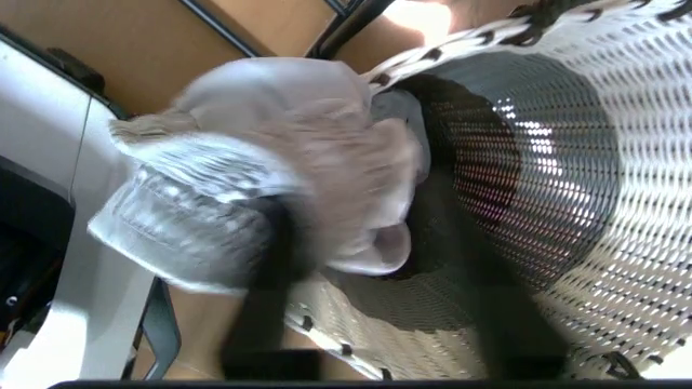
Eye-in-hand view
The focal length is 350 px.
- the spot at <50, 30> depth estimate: 48.6 cm
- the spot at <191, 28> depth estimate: 52.8 cm
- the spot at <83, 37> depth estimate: 49.7 cm
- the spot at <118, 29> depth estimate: 50.5 cm
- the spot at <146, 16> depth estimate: 51.0 cm
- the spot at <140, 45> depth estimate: 51.7 cm
